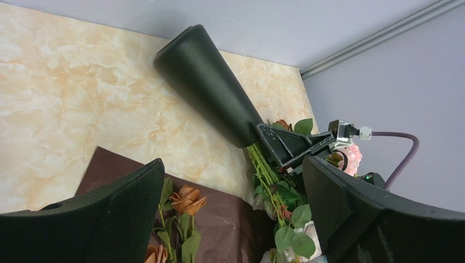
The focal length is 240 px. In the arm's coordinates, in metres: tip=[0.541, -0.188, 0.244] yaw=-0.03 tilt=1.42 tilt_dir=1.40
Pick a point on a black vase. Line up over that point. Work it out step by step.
Black vase: at (189, 63)
Where the gripper would land: (114, 207)
Offset right in the image ≈ 0.028 m
Offset up in the image ≈ 0.193 m
Image right, in the arm's axes = (cos(yaw), sin(yaw)) = (cos(-0.03), sin(-0.03)) = (1.000, -0.030)
Image up, in the arm's axes = (-sin(yaw), cos(yaw)) = (0.030, 1.000)
Move = offset right * image right + offset up * image up = 0.028 * (1.000, -0.030) + 0.193 * (0.030, 1.000) = (0.034, 0.192) m
New position = tip + move = (0.541, -0.188) + (0.034, 0.192) = (0.575, 0.004) m
Length of the move = sqrt(0.034^2 + 0.192^2) = 0.195 m
Already lined up (within 0.02 m)? 0.195 >= 0.02, so no
